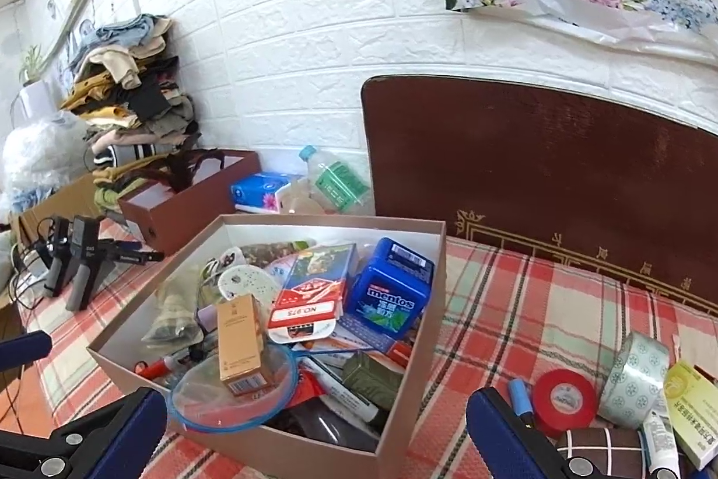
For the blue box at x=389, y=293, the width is 54 millimeters.
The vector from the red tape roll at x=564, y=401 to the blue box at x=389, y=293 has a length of 208 millimeters.
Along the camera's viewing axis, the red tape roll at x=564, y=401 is 268 millimeters out.
